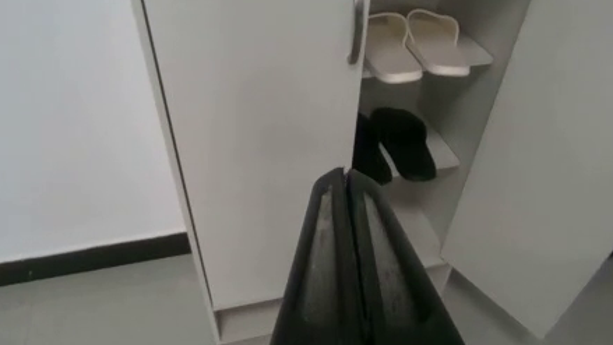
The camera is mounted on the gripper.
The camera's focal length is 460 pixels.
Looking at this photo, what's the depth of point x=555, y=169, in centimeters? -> 73.0
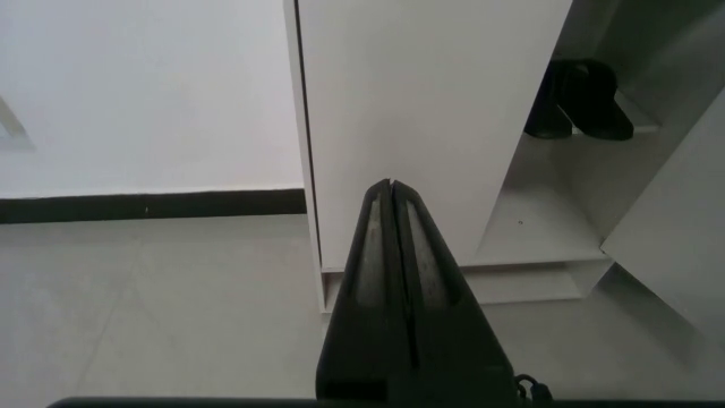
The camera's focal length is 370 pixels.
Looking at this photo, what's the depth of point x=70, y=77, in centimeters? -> 68.0
